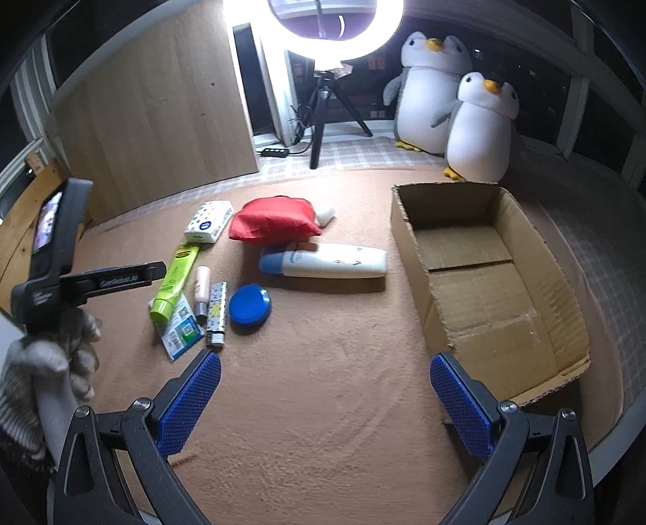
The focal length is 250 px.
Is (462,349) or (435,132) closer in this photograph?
(462,349)

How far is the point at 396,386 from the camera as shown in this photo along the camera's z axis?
0.676 ft

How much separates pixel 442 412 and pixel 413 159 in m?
0.43

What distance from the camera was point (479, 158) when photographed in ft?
1.01

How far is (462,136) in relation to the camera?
0.999 ft

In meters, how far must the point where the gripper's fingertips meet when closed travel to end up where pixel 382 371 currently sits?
0.12

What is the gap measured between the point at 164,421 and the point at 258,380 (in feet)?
0.58

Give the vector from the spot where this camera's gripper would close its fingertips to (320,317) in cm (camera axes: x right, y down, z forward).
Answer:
(-0.4, 0.5, 12.8)

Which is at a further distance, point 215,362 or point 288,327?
point 288,327

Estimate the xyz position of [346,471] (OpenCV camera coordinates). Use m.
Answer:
(0.020, 0.167, 0.166)

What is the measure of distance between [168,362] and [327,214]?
28.3 centimetres

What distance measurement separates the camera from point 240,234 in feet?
0.86

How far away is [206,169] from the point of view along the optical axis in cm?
44.3

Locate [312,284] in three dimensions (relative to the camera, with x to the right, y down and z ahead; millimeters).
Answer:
(-12, 8, 282)

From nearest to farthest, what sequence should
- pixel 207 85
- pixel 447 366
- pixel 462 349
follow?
pixel 447 366 → pixel 462 349 → pixel 207 85

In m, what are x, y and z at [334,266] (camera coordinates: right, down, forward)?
(0.011, -0.011, 0.263)

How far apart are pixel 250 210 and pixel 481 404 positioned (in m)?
0.29

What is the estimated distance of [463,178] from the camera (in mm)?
363

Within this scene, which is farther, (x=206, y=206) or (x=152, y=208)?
(x=152, y=208)

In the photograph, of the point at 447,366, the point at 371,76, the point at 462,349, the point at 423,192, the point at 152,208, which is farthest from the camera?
the point at 152,208

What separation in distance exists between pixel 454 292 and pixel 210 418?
29.2cm

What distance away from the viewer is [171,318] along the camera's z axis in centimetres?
26.8

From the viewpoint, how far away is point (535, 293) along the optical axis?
214mm

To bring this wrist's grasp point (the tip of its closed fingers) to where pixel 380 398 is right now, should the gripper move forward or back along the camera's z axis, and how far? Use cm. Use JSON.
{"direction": "forward", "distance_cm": 7.3}

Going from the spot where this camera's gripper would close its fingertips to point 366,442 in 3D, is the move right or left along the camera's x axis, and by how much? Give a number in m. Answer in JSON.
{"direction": "right", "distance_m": 0.037}

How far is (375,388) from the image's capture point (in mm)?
208

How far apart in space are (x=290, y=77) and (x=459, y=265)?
0.49 m
